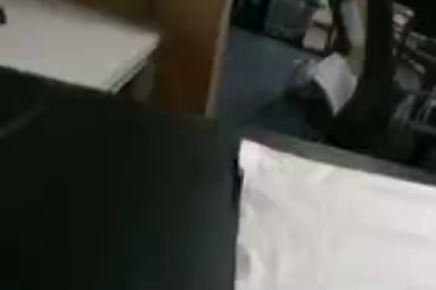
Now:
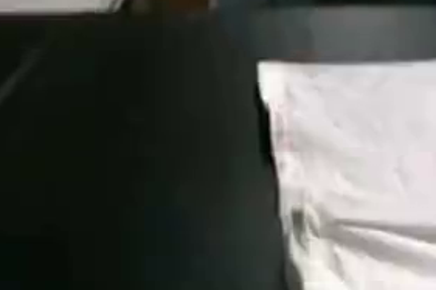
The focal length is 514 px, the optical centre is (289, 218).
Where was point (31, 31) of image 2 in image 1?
[30, 90]
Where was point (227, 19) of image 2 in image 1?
[220, 128]
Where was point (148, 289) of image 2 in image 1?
out of view
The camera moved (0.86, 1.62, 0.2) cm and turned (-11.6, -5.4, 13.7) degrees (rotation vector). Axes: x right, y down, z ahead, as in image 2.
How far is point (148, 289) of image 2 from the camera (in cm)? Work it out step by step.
Same point in image 1: out of view, so can't triangulate
Depth by eye ≈ 28.7 cm
